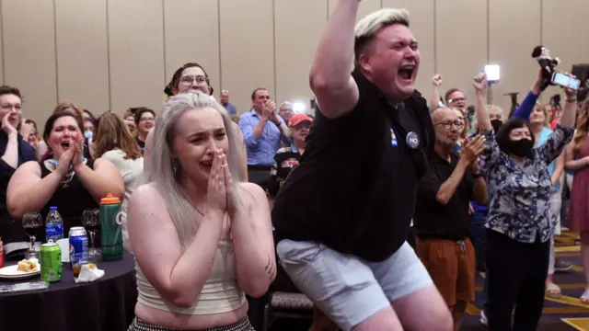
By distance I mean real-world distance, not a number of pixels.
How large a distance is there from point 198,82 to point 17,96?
1646 millimetres

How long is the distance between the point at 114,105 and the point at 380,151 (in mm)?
8384

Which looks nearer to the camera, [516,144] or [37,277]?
[37,277]

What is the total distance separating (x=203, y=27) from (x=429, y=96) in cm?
404

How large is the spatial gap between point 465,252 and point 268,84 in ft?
22.4

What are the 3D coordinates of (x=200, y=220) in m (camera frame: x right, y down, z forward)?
(-0.29, 0.17, 1.71)

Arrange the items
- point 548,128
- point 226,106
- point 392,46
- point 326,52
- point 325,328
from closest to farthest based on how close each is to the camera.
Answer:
point 326,52 → point 392,46 → point 325,328 → point 548,128 → point 226,106

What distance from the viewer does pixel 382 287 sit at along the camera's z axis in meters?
1.84

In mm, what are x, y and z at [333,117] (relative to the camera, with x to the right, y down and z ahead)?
(110, -136, 1559)

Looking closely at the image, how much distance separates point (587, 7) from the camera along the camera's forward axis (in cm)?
984

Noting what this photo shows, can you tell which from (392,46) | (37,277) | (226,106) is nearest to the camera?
(392,46)

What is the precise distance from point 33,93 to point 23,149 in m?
5.93

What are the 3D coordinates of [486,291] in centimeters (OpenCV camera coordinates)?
(123, 81, 354)

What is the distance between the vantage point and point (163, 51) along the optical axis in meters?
9.30

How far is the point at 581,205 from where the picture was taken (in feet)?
13.7

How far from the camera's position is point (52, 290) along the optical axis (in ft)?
6.56

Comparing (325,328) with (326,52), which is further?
(325,328)

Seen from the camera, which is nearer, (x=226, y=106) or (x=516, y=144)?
(x=516, y=144)

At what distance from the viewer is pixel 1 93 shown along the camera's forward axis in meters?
3.89

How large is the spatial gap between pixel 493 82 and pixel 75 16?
281 inches

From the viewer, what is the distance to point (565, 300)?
4.20 meters

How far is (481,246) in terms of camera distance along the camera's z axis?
456 centimetres

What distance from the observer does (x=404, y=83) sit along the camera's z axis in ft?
5.47
